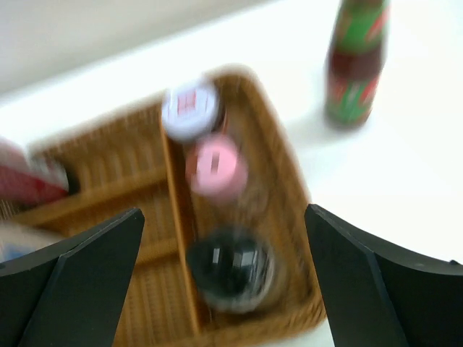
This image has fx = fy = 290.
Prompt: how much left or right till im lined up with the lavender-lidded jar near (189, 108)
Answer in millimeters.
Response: That's 37 millimeters left.

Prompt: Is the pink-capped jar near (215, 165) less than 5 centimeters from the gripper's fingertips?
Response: No

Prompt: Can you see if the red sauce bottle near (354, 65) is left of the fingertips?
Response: No

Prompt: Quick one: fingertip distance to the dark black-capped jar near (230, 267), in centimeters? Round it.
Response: 6 centimeters.

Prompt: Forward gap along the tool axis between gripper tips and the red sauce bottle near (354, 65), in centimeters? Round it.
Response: 15 centimeters or so.

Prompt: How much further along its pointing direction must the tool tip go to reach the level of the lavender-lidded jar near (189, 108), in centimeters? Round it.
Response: Still 16 centimeters.

